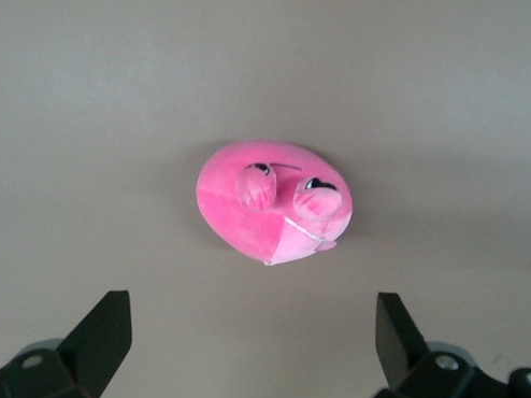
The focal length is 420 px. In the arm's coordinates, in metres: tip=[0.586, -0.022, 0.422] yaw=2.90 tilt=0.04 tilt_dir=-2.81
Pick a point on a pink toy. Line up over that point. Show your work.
Pink toy: at (271, 203)
Going straight down, the gripper lands at: (260, 206)
Offset right in the picture ≈ 0.011 m
Offset up in the picture ≈ 0.001 m
Picture right, in the arm's axes = (cos(yaw), sin(yaw)) = (cos(2.90), sin(2.90)) = (-0.971, 0.239)
Picture up, in the arm's axes = (-sin(yaw), cos(yaw)) = (-0.239, -0.971)
Move = offset right × picture right + offset up × picture up = 0.011 × (-0.971, 0.239) + 0.001 × (-0.239, -0.971) = (-0.011, 0.002) m
New position = tip + move = (0.586, -0.022) + (-0.011, 0.002) = (0.575, -0.020) m
Distance to move = √((-0.011)² + 0.002²) = 0.011 m
Lined up before the move (within 0.02 m)? 0.011 < 0.02, so yes
